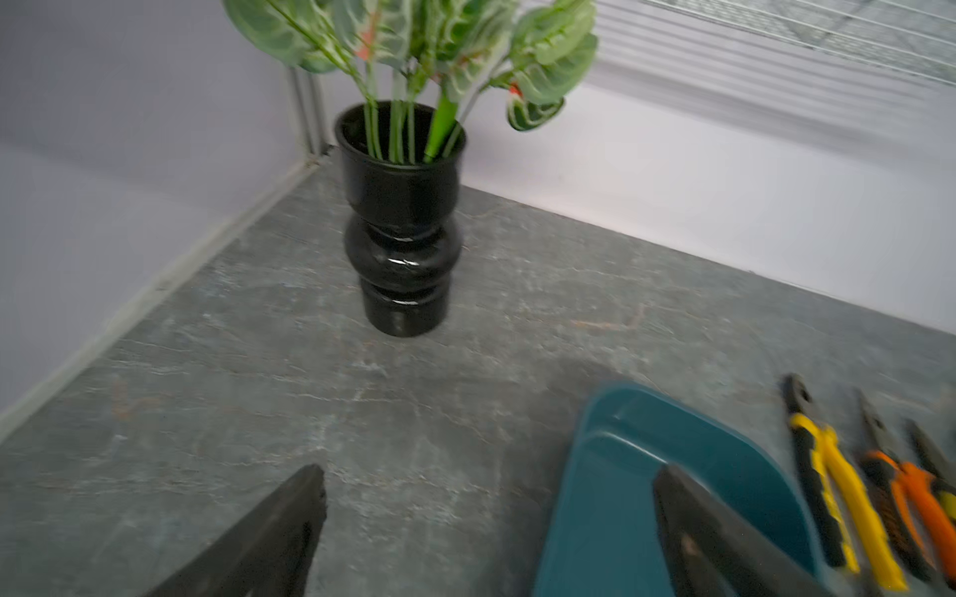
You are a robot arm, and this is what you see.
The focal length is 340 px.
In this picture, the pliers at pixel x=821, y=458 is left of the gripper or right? Right.
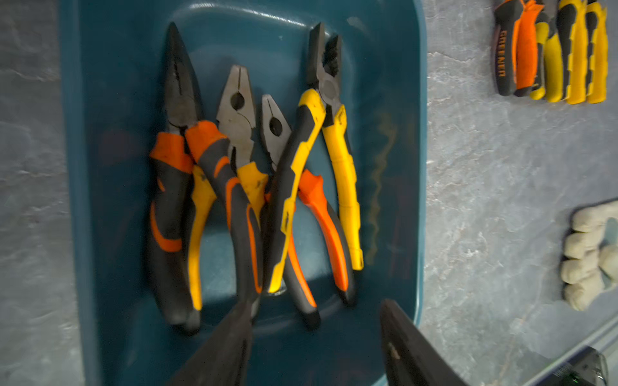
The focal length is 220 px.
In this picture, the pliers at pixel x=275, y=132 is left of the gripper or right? Left.
